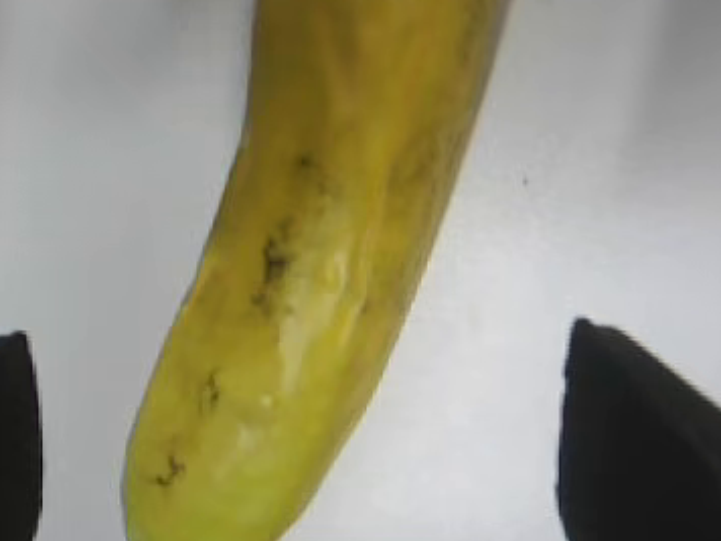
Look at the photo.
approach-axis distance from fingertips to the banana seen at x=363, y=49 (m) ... 0.039
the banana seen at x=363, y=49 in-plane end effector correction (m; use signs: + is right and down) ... [+0.011, -0.033]
